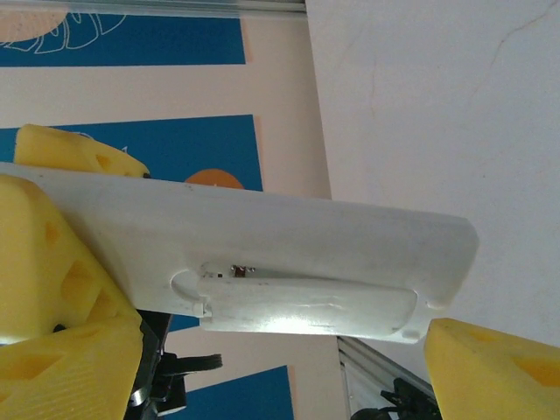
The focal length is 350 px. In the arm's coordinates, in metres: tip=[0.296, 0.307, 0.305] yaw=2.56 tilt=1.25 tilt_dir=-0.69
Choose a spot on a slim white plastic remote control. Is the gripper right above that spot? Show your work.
Slim white plastic remote control: at (288, 235)
Spot straight below the gripper: (340, 320)
Error right in the image ~ -0.005 m
Error up in the image ~ 0.026 m
Image right, in the arm's axes = (cos(yaw), sin(yaw)) = (cos(2.56), sin(2.56)) = (-0.836, 0.549)
Image up, in the arm's axes = (-sin(yaw), cos(yaw)) = (-0.549, -0.836)
Move = error right * image right + error up * image up = -0.005 * (-0.836, 0.549) + 0.026 * (-0.549, -0.836) = (-0.010, -0.024) m
New position = tip + move = (0.296, 0.307) + (-0.010, -0.024) = (0.286, 0.283) m
Distance to move = sqrt((-0.010)**2 + (-0.024)**2) = 0.026 m
Lined up (within 0.02 m)? 0.026 >= 0.02, so no
